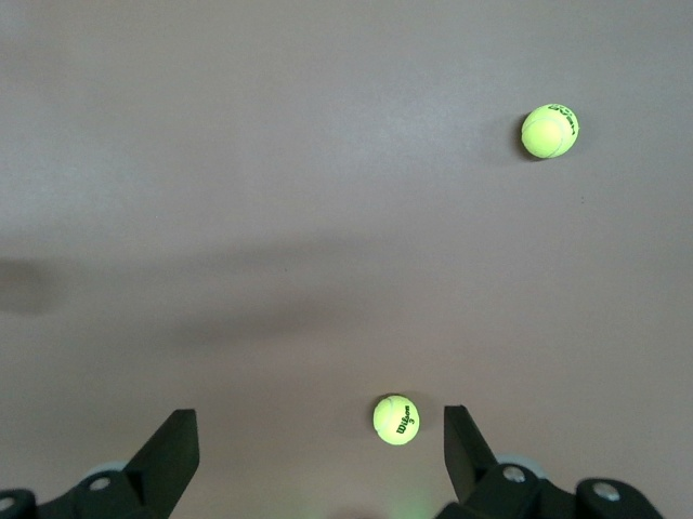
| the point at (x=642, y=213) distance from lens | 0.59 m. |
| the tennis ball at (x=396, y=420) observed depth | 0.60 m. |
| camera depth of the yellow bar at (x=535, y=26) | Not in this picture. |
| the can at (x=451, y=187) depth from viewpoint | Not in the image. |
